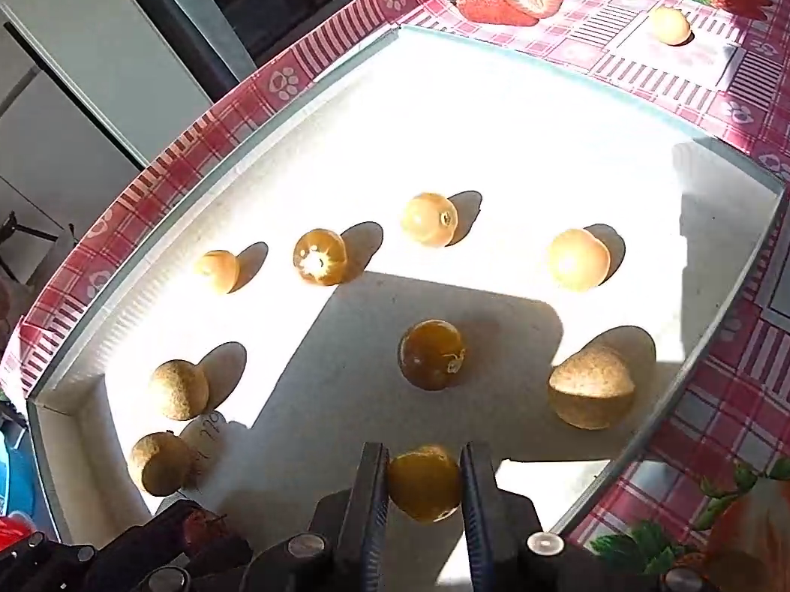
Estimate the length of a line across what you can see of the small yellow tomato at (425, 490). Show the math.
Real size ≈ 2.0 cm
Opposite edges: (416, 447), (433, 523)
Size in pixels = sqrt((433 - 416)^2 + (523 - 447)^2) = 78 px
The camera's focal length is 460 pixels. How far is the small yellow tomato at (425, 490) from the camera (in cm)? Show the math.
Depth = focal length * real size / size in pixels = 460 * 2.0 / 78 = 11.8 cm
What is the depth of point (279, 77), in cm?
21.4
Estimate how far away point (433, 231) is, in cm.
16.6
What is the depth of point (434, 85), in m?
0.214
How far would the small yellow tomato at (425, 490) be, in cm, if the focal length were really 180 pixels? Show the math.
Depth = focal length * real size / size in pixels = 180 * 2.0 / 78 = 4.6 cm
